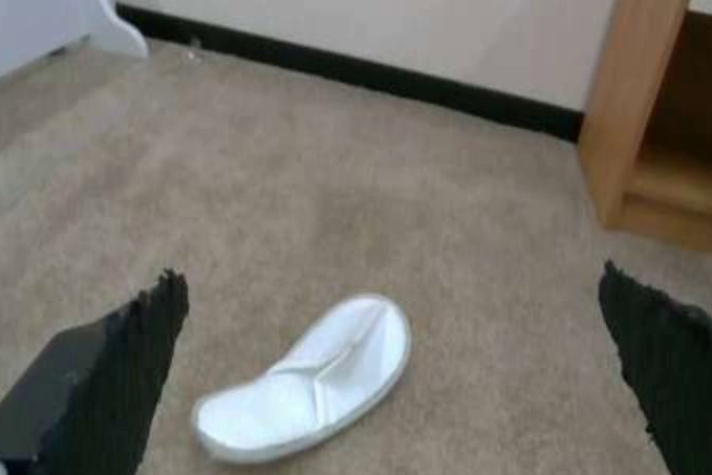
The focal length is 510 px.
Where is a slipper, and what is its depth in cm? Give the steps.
Location: (307, 382)
Opposite edges: (213, 457), (407, 320)
Span in pixels = √((407 - 213)² + (457 - 320)²) = 237 px
True span ≈ 25.1 cm
Depth = focal length × true span / span in pixels = 510 × 25.1 / 237 = 54.0 cm
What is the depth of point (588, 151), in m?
1.031
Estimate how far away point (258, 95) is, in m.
1.086
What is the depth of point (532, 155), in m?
1.050
